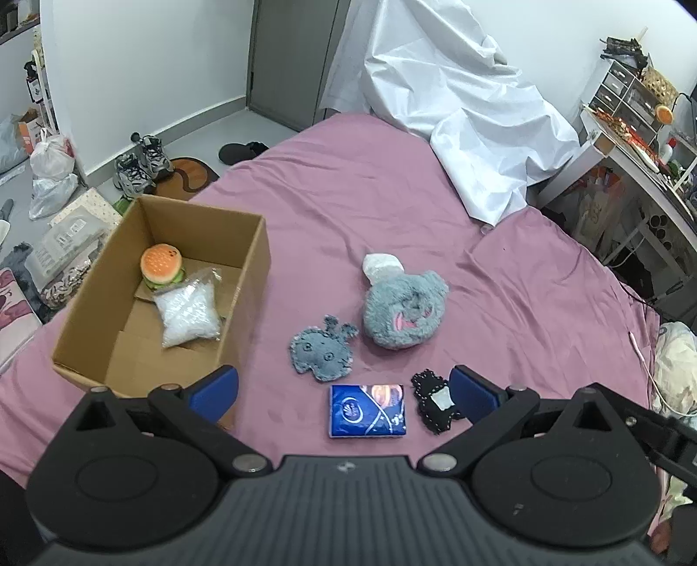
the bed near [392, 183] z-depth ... 51.2 cm.
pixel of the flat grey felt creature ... [322, 350]
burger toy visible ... 1.
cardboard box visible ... 1.
